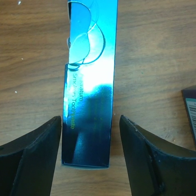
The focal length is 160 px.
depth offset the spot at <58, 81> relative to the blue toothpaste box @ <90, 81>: 48 mm
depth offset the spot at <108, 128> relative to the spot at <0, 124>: -50 mm
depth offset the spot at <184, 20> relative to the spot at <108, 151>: 43 mm
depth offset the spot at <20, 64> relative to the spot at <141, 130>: 65 mm
